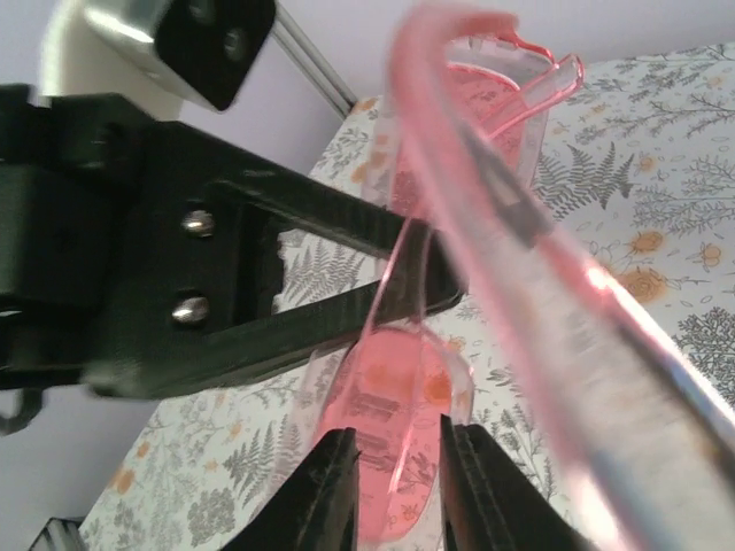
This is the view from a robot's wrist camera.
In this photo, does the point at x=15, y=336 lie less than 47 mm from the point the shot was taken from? no
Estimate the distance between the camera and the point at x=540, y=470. ~323 mm
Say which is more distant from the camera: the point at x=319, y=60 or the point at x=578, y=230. the point at x=319, y=60
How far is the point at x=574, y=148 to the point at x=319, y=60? ~466 mm
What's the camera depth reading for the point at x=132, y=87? ~144 mm
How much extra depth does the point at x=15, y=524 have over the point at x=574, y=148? ~171 mm
